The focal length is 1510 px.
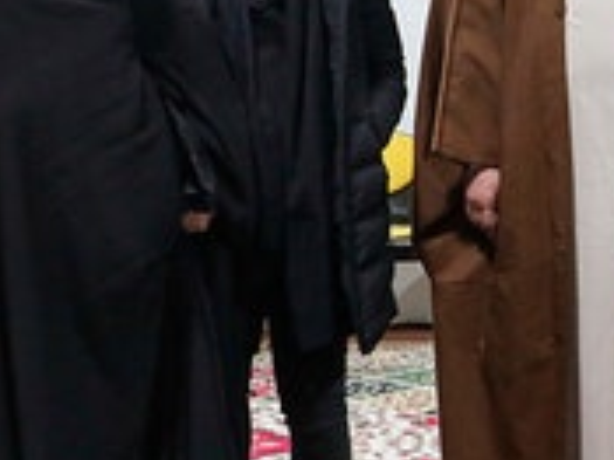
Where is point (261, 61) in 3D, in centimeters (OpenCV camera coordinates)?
(-6, -24, 220)

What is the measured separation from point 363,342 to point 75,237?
48 cm

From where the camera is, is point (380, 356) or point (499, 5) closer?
point (499, 5)

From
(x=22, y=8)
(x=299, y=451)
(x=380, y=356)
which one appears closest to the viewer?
(x=22, y=8)

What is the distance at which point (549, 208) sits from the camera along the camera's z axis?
221 centimetres

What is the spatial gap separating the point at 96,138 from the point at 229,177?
0.20m

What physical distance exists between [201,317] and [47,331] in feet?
0.69

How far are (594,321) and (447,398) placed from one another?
248mm

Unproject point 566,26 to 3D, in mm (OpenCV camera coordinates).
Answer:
(381, -300, 2195)

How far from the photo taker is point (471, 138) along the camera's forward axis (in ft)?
7.33

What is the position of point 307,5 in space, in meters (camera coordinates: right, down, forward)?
(0.00, -0.33, 2.22)

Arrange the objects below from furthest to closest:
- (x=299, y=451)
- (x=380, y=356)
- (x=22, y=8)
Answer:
(x=380, y=356), (x=299, y=451), (x=22, y=8)

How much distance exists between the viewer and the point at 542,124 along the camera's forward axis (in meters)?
2.19

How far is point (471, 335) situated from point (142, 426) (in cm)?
51

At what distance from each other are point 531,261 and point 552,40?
1.07 feet

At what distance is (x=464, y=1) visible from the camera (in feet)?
7.40

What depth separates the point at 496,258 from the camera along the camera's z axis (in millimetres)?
2247

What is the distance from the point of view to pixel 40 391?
1.98 m

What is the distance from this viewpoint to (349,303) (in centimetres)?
221

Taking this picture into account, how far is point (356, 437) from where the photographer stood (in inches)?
154

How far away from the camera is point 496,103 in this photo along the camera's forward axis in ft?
7.36

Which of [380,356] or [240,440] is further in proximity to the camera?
[380,356]

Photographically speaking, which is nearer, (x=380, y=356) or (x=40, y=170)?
(x=40, y=170)
